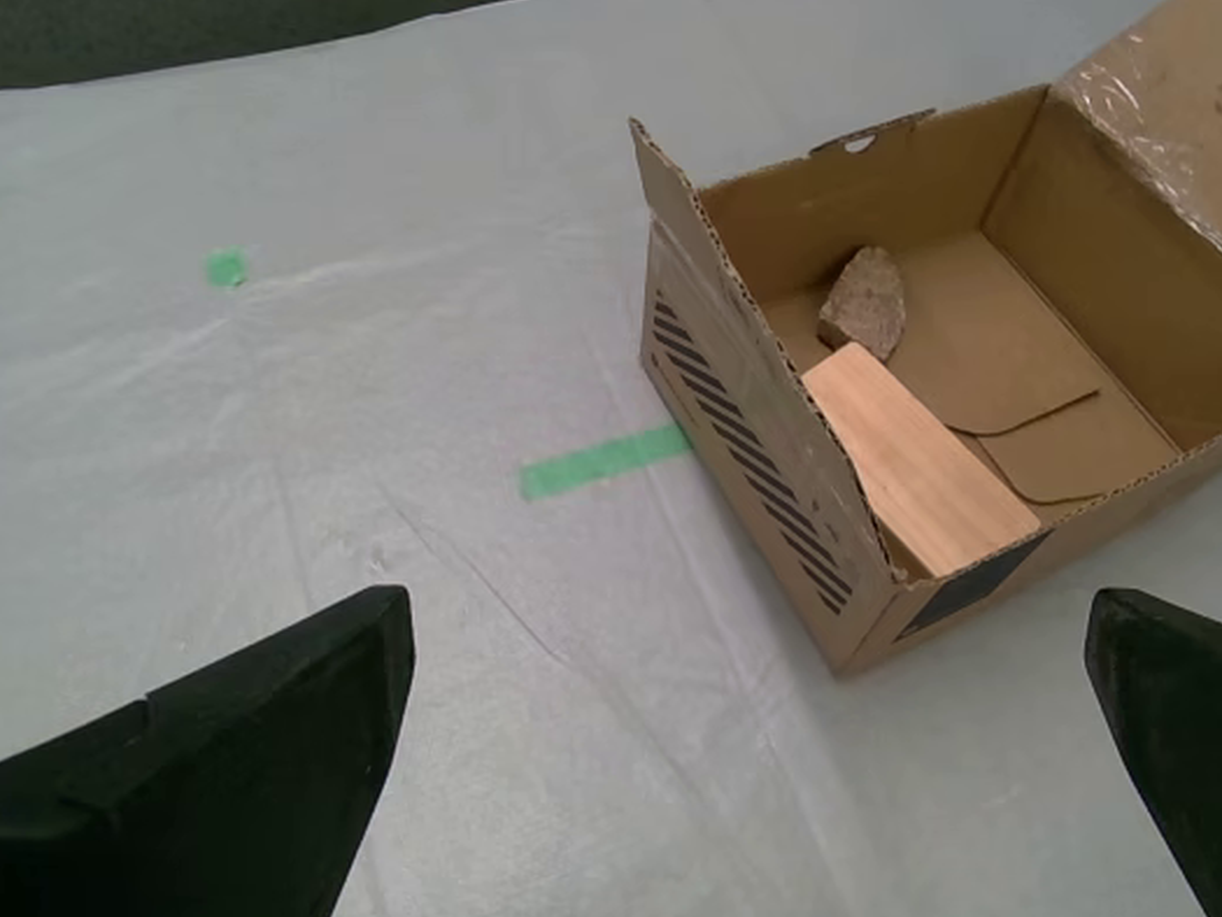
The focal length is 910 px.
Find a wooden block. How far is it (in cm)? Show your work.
Location: (864, 306)
Edges: (834, 287), (903, 321)
Size in the image = √((903 − 834)² + (321 − 287)²) = 77 px
Actual size ≈ 4.0 cm
Distance = focal length × actual size / size in the image = 910 × 4.0 / 77 = 47.3 cm
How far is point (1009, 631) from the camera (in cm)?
41.9
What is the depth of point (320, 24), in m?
0.820
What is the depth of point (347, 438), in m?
0.439
